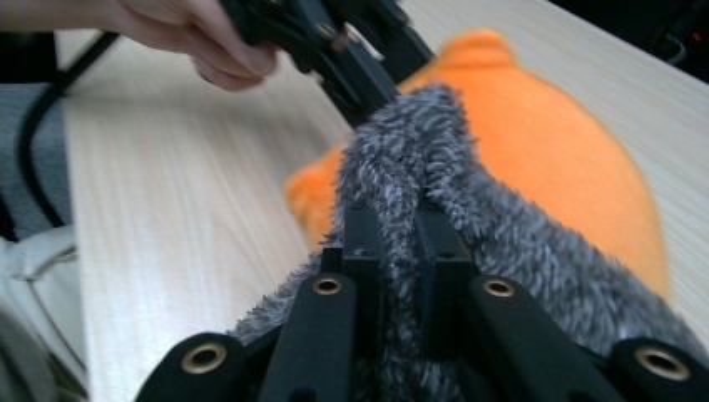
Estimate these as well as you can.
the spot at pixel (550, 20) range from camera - 19.2 inches
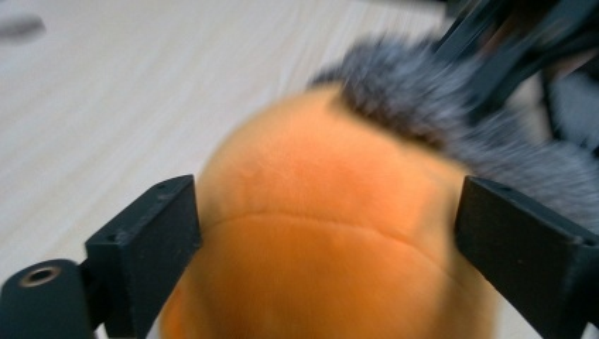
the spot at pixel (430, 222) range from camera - 3.8 inches
